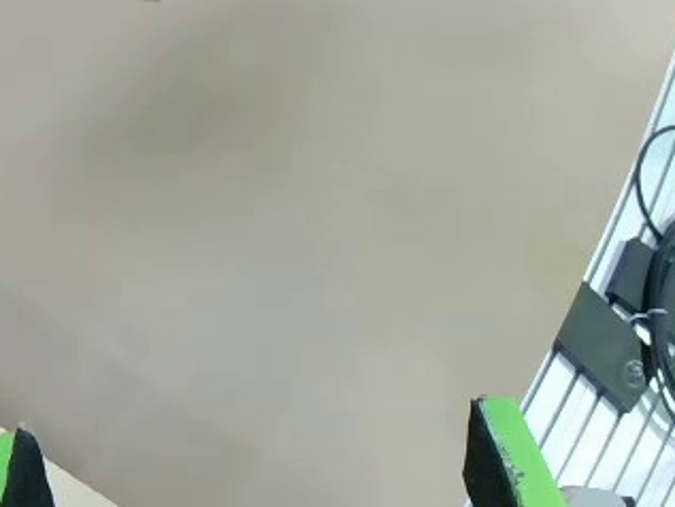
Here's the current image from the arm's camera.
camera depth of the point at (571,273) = 52 centimetres
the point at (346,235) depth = 49 centimetres
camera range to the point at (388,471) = 47 centimetres
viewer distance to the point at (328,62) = 51 centimetres
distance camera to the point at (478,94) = 53 centimetres
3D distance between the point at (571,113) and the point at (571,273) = 12 centimetres
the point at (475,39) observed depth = 54 centimetres
